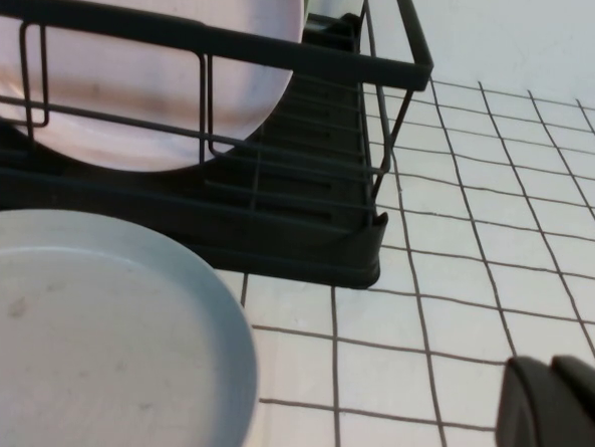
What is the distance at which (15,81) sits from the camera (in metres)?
0.334

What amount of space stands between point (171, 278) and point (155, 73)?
11.5cm

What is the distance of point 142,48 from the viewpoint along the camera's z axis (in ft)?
1.096

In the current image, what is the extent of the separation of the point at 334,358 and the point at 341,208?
0.325 ft

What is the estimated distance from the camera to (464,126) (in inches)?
20.92

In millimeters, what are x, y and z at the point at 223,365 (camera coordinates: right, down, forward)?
(-35, 67, 288)

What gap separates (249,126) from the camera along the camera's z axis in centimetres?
35.2

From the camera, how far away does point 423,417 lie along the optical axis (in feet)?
0.971

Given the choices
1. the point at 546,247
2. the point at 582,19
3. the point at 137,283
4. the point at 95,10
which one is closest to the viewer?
the point at 95,10

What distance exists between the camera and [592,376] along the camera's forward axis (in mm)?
102

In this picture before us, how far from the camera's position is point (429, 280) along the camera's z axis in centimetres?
37.3

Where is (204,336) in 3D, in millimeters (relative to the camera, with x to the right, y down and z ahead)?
(-47, 56, 302)

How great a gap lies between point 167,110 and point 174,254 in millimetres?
86

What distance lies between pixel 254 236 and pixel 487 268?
0.515 feet

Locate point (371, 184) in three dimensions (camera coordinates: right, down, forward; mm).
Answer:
(47, -25, 384)

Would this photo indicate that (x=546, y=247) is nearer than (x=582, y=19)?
Yes

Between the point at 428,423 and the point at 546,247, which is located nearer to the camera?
the point at 428,423

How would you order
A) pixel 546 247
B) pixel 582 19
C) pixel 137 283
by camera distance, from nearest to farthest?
pixel 137 283 → pixel 546 247 → pixel 582 19

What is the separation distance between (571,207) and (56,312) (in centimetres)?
37.4

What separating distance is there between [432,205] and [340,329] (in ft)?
0.488

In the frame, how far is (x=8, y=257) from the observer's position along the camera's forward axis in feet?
1.042

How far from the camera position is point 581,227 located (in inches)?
17.71
